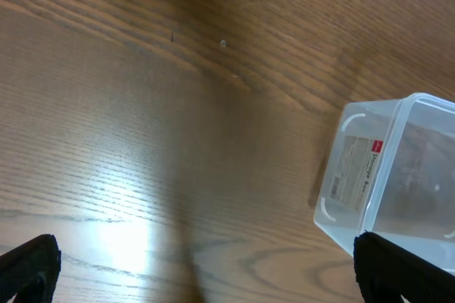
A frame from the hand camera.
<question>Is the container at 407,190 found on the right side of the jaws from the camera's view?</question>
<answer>yes</answer>
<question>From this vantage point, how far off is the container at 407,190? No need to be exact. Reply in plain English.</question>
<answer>The camera is 424 mm from the container at 407,190.</answer>
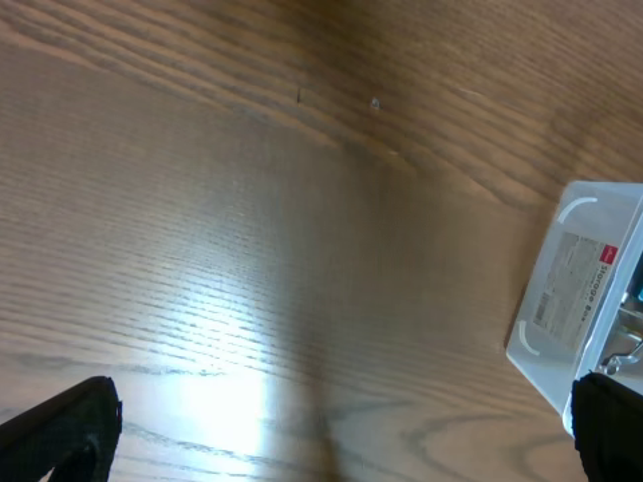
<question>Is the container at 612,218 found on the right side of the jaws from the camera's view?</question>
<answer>yes</answer>
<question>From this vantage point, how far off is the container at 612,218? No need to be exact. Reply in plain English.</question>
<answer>The camera is 298 mm from the container at 612,218.</answer>
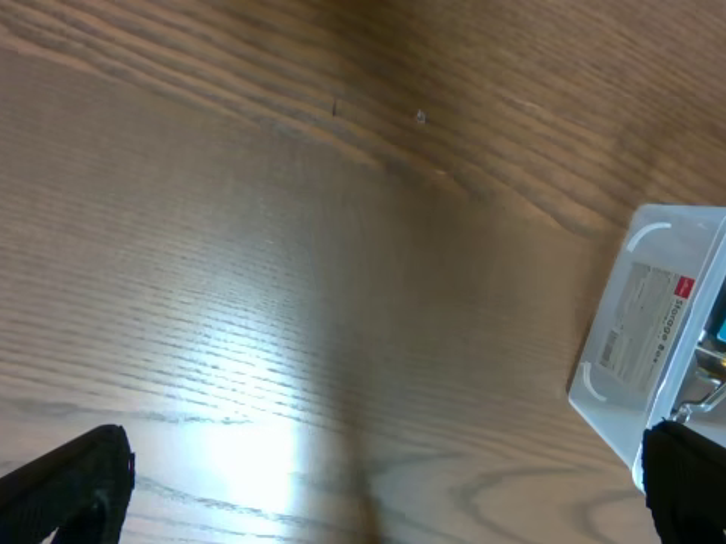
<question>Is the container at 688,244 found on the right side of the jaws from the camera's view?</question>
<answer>yes</answer>
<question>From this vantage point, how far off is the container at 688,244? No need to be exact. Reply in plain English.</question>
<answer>The camera is 299 mm from the container at 688,244.</answer>
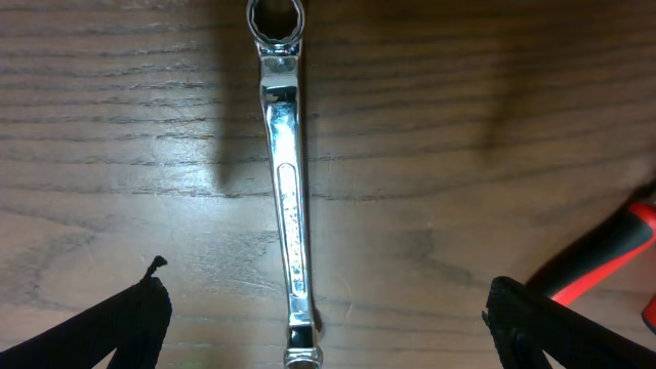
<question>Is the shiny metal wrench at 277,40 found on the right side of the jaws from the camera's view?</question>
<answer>no</answer>
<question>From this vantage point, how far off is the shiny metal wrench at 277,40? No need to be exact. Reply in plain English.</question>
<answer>The camera is 88 mm from the shiny metal wrench at 277,40.</answer>
